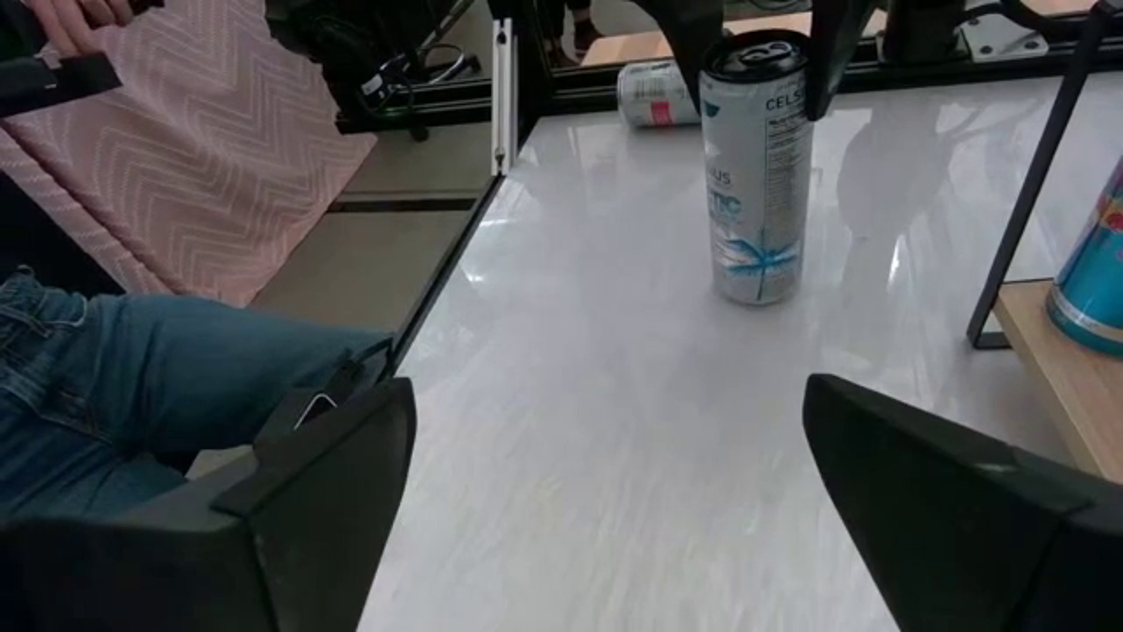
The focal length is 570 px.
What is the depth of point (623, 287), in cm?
42.2
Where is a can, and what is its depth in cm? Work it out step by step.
Pixel: (653, 95)
Edge pixels: (658, 62), (658, 125)
Span in pixels = 125 - 62 = 63 px
True span ~ 5.4 cm
Depth = focal length * true span / span in pixels = 570 * 5.4 / 63 = 48.9 cm
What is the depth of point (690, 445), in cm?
32.2
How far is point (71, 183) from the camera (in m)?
1.535
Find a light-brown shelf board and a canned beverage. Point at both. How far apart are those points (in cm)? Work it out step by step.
Light-brown shelf board: pixel (1078, 374), depth ~ 24.9 cm
Canned beverage: pixel (755, 120), depth ~ 28.0 cm
Offset across the image ~ 17.9 cm
Depth offset = 28.0 - 24.9 = 3.1 cm
Distance = sqrt(offset across the image**2 + depth offset**2) = sqrt(17.9**2 + 3.1**2) = 18.2 cm
